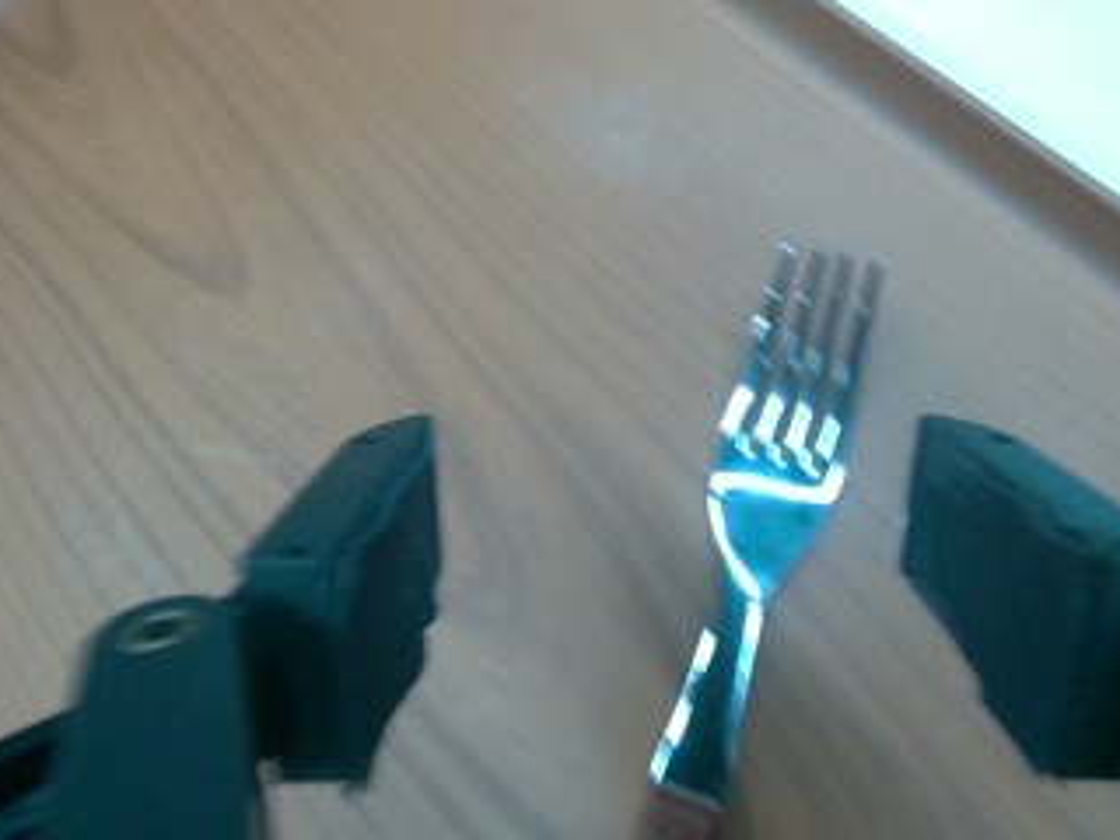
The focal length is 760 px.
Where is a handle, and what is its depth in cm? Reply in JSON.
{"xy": [694, 747], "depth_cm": 14.2}
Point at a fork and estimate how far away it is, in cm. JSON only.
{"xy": [778, 477], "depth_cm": 15.8}
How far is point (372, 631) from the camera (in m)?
0.073
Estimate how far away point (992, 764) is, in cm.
13.6
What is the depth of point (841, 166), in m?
0.179
